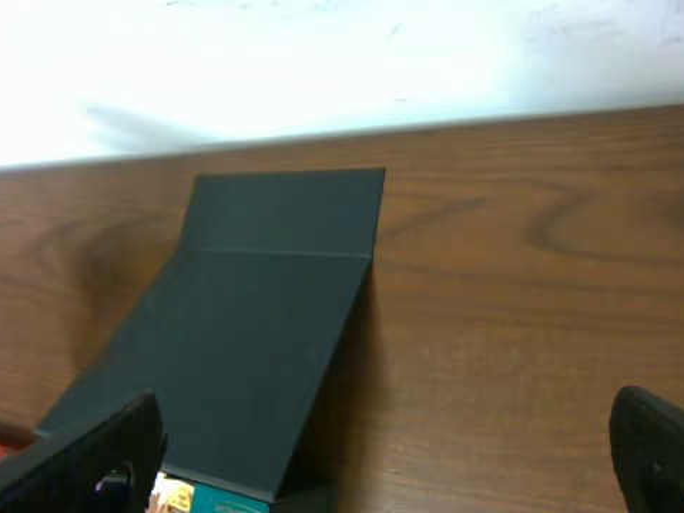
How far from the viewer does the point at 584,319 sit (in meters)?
0.29

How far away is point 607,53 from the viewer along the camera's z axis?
287 mm

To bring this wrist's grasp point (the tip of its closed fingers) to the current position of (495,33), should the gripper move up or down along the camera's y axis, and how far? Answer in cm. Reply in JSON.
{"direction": "up", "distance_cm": 18.0}

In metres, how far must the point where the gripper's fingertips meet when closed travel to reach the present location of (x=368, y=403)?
0.25

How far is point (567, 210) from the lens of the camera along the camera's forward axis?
311 millimetres

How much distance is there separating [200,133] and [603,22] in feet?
1.19

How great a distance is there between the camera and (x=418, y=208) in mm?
361

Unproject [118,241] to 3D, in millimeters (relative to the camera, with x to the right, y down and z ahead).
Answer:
(-227, -15, 491)

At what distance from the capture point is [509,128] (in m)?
0.35

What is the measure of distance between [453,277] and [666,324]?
136mm

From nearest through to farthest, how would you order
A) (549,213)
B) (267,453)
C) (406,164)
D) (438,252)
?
(267,453)
(549,213)
(438,252)
(406,164)

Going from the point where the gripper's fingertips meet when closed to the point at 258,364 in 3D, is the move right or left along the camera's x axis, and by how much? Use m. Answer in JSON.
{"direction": "left", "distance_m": 0.064}

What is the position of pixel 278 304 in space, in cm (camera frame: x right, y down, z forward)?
(-4.7, 3.6, 35.7)

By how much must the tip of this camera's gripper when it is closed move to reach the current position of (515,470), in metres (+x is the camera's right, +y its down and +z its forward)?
(0.100, 0.099, 0.184)

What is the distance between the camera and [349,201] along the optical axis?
15.25 inches

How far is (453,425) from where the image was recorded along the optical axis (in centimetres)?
30.2

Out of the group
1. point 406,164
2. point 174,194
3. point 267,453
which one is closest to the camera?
point 267,453

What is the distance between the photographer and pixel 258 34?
0.34 m

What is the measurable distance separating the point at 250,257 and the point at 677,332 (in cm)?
31.9

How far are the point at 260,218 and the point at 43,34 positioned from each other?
22.2cm

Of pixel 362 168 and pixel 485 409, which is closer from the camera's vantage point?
pixel 485 409

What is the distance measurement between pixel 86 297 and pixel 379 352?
32.2cm

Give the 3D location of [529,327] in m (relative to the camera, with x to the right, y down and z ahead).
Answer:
(0.125, 0.047, 0.300)

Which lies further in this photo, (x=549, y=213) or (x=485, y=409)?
(x=549, y=213)

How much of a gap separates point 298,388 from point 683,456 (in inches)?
9.83

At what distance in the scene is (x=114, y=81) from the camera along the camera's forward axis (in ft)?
1.38

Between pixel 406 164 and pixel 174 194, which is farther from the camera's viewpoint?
pixel 174 194
